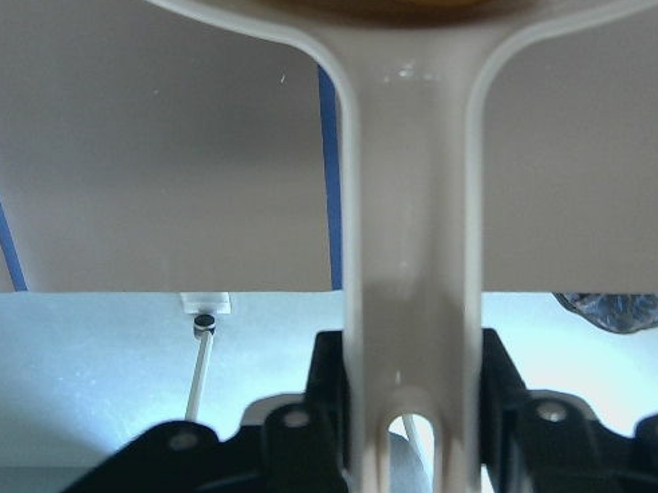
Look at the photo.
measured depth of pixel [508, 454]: 11.8cm
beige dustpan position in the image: [413, 231]
